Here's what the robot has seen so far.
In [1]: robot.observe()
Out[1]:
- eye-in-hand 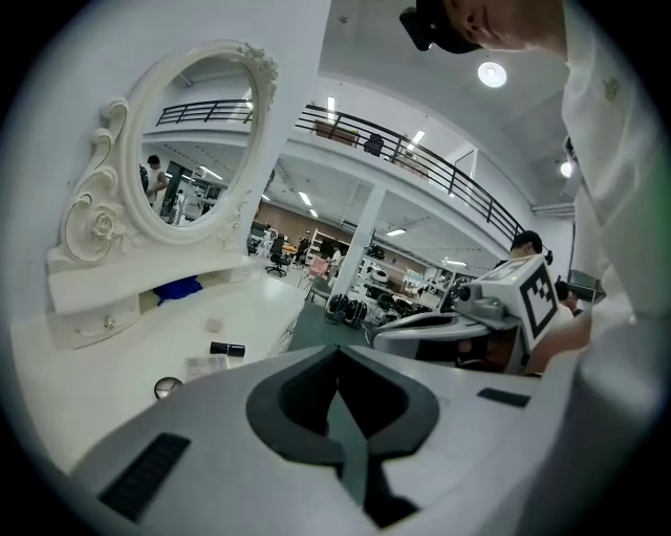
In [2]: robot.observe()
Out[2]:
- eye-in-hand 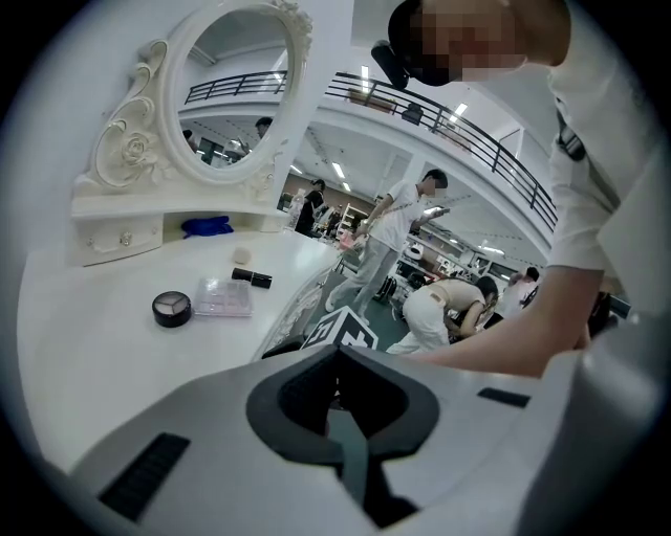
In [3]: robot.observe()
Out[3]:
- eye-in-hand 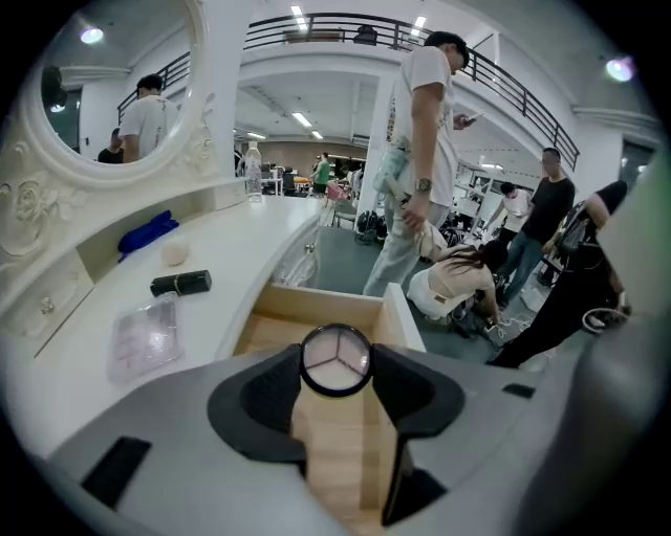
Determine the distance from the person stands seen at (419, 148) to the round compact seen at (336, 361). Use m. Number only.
0.60

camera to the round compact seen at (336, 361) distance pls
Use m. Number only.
0.09

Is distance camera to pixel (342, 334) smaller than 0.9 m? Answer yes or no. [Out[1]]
no

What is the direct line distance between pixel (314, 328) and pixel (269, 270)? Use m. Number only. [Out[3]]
0.14

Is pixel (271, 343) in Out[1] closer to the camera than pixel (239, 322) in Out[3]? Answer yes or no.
no

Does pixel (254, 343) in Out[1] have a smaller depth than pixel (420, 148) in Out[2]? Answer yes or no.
yes

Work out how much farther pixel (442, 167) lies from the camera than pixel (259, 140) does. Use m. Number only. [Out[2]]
1.61

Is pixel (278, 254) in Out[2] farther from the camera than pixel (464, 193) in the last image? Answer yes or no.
no

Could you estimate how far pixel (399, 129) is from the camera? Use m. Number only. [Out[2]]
2.05

